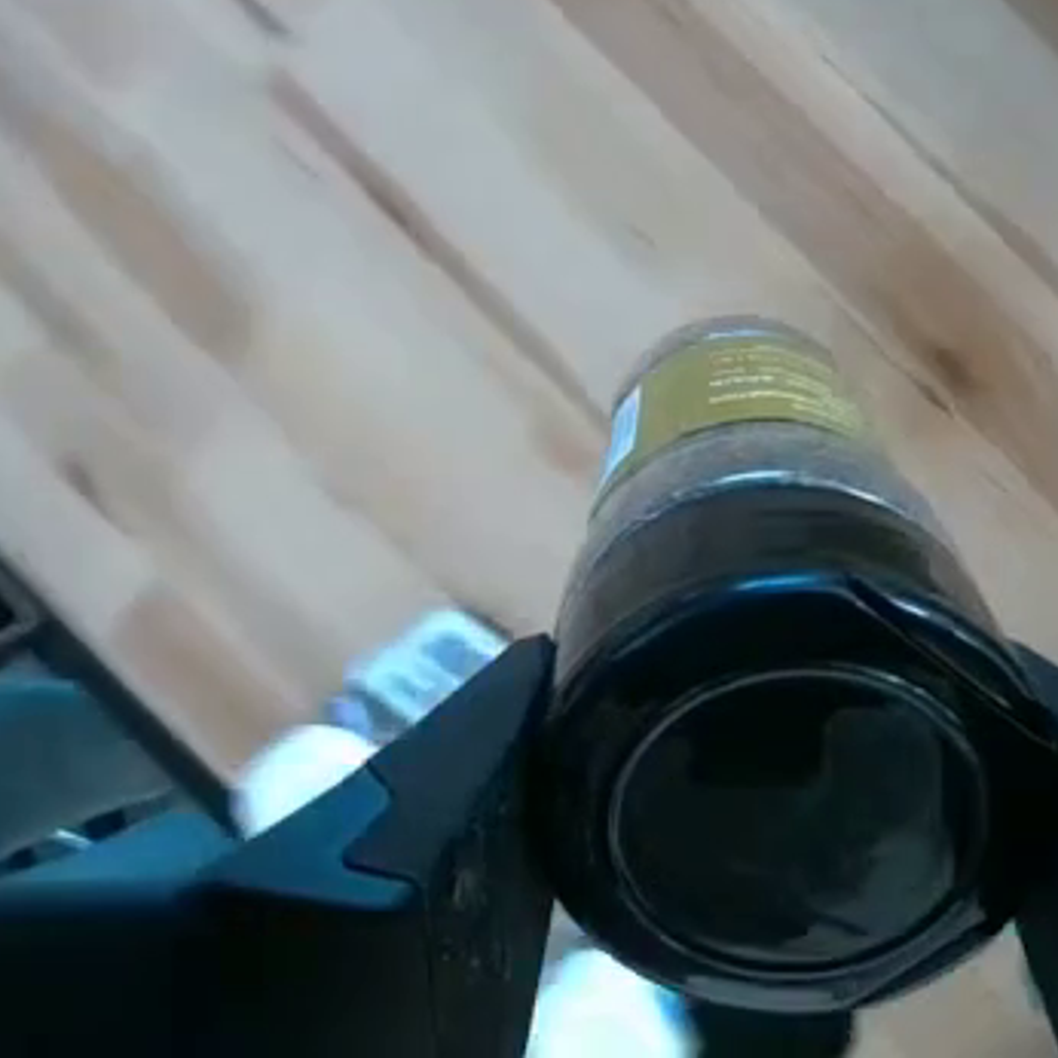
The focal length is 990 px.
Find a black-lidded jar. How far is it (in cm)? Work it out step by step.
Pixel: (799, 762)
Endpoints: (559, 636), (1032, 701)
Span in pixels = sqrt((1032 - 559)**2 + (701 - 636)**2) = 477 px
Actual span ~ 4.1 cm
Distance = focal length * actual span / span in pixels = 990 * 4.1 / 477 = 8.5 cm
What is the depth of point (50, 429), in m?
0.392
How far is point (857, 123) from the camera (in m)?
0.292
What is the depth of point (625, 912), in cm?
8.7
